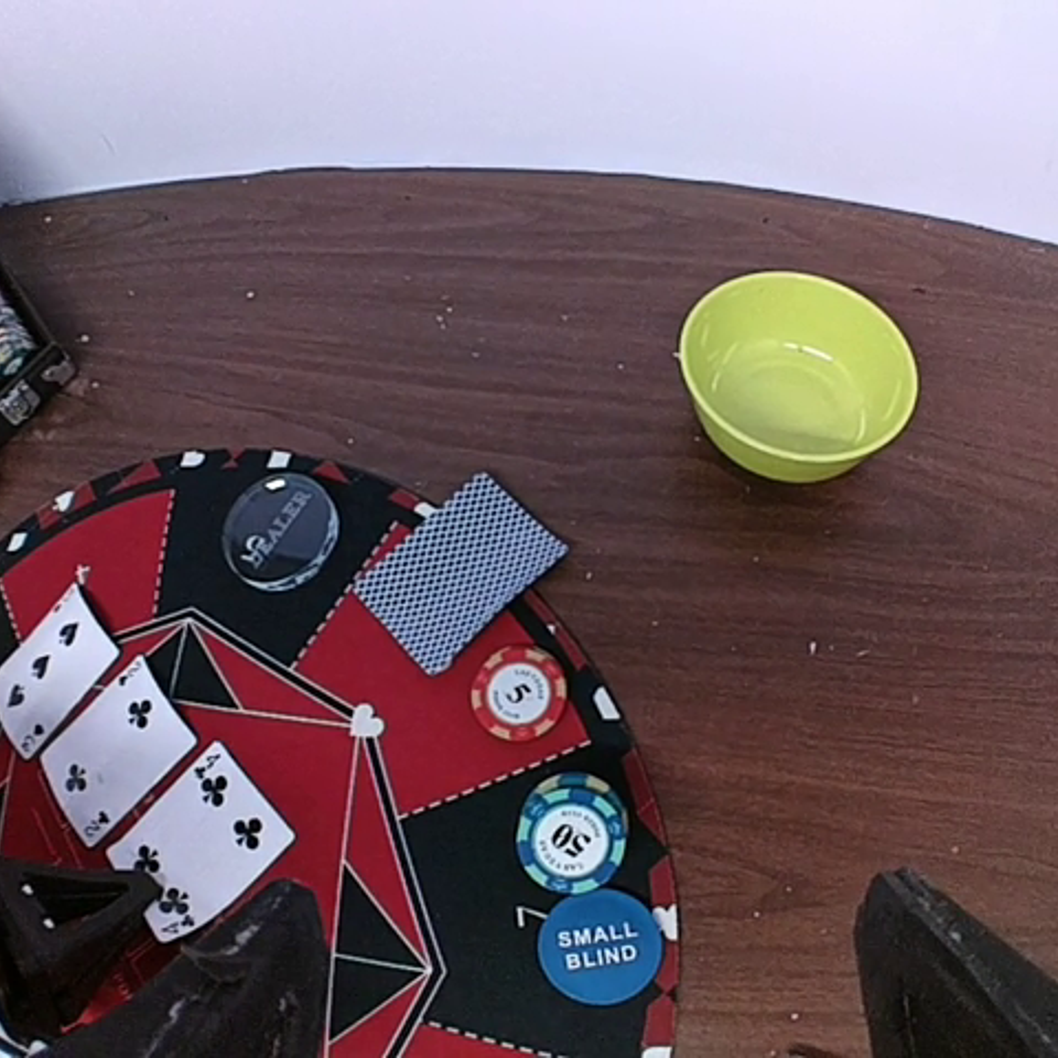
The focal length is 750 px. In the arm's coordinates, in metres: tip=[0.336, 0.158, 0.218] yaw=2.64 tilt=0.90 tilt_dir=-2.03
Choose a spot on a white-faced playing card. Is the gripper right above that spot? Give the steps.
White-faced playing card: pixel (131, 737)
Spot straight below the gripper: (618, 903)
Offset right in the picture ≈ -0.230 m
Offset up in the picture ≈ 0.061 m
Picture right, in the arm's axes = (cos(yaw), sin(yaw)) = (cos(2.64), sin(2.64)) = (-0.877, 0.481)
Picture up, in the arm's axes = (-sin(yaw), cos(yaw)) = (-0.481, -0.877)
Move = offset right × picture right + offset up × picture up = -0.230 × (-0.877, 0.481) + 0.061 × (-0.481, -0.877) = (0.172, -0.164) m
Target = tip + move = (0.336, 0.158) + (0.172, -0.164) = (0.508, -0.006) m
Distance to move = √(0.172² + (-0.164)²) = 0.238 m
Lined up (within 0.02 m)? 0.238 ≥ 0.02, so no
